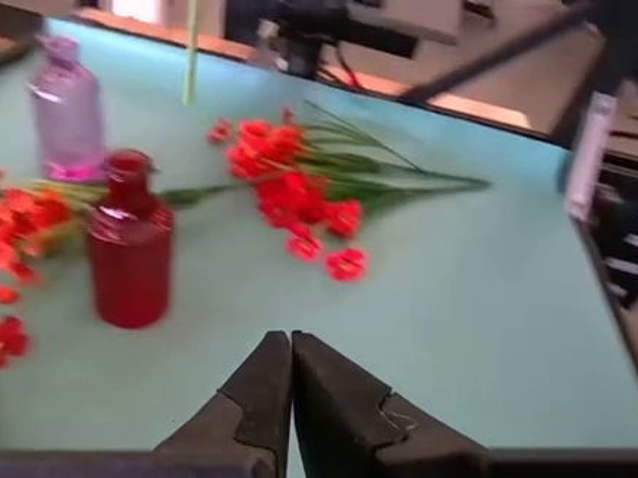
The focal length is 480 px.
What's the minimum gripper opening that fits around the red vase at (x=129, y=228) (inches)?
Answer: about 2.1 in
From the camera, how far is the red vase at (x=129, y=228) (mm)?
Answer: about 297 mm
